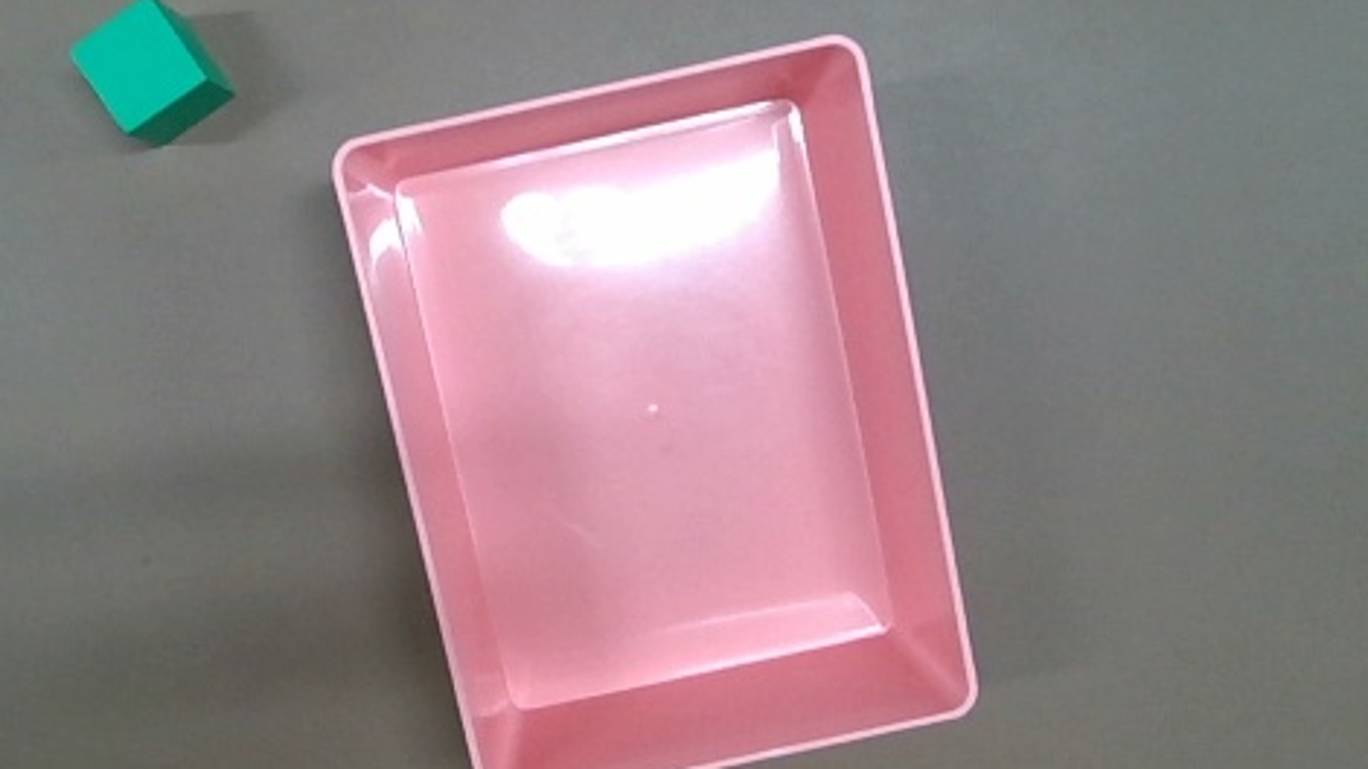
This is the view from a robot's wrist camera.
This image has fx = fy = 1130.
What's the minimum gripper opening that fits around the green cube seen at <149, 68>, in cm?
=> 5.7 cm
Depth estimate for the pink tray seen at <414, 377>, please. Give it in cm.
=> 57.5 cm
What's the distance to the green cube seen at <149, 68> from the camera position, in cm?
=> 54.1 cm
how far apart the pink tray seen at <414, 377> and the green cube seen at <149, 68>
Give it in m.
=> 0.196 m
